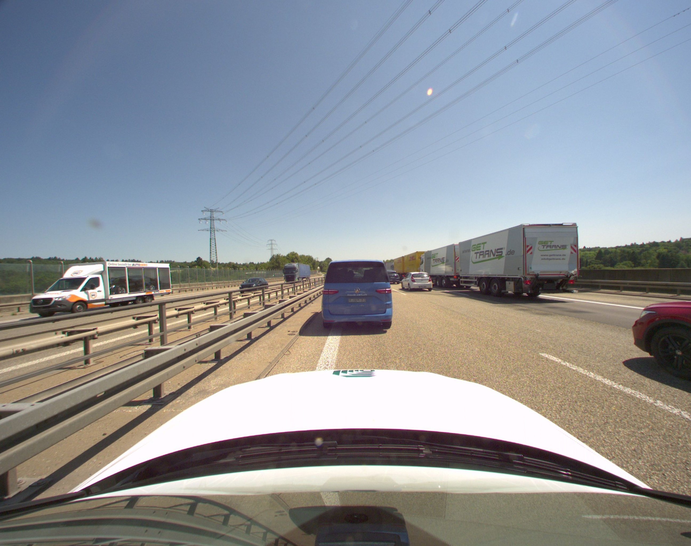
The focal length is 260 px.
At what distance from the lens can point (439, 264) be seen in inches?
939

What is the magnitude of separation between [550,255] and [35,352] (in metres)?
16.4

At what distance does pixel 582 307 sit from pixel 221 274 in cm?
4941

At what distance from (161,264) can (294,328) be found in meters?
19.7

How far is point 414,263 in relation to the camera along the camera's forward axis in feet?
112

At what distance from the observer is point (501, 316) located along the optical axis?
8525mm

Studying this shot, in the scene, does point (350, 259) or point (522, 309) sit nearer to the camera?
point (350, 259)

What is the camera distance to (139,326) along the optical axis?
575 cm

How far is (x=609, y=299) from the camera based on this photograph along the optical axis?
12504 mm

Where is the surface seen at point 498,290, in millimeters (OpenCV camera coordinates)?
(8299, 1079, 14442)

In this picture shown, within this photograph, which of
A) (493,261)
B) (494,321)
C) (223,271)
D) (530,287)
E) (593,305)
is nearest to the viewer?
(494,321)

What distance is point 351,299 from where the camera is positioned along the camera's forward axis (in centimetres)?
652

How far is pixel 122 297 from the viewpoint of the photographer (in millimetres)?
17220

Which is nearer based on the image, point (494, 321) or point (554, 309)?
point (494, 321)

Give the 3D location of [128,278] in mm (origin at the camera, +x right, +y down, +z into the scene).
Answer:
(-15087, 479, 17543)

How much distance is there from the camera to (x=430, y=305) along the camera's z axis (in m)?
11.3

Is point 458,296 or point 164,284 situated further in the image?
point 164,284

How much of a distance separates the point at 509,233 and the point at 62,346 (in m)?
16.0

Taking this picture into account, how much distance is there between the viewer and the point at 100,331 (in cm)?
444

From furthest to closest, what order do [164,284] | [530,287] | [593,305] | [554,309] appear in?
1. [164,284]
2. [530,287]
3. [593,305]
4. [554,309]

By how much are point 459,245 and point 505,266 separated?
5797 mm

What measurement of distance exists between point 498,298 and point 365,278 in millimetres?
10211

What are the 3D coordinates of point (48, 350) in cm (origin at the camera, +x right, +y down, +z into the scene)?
(-474, 123, 406)
